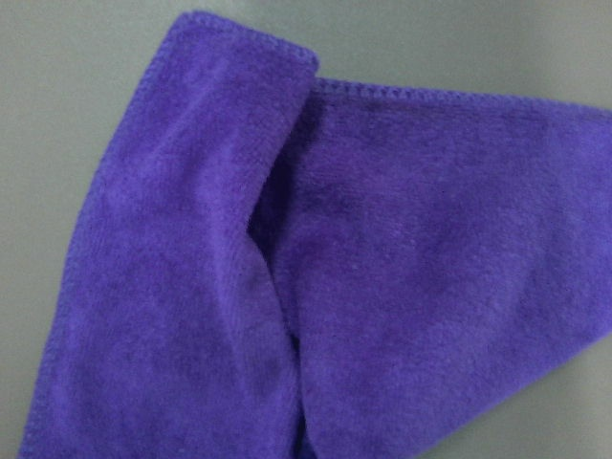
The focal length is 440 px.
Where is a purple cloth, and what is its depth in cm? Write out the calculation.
Location: (321, 268)
Endpoints: (75, 225), (583, 348)
Size in the image = sqrt((583 - 75)**2 + (348 - 225)**2) = 523 px
Physical size ~ 18.4 cm
Depth = focal length * physical size / size in the image = 440 * 18.4 / 523 = 15.5 cm
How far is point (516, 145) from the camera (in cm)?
15.5
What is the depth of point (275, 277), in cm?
15.6
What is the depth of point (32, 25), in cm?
15.1
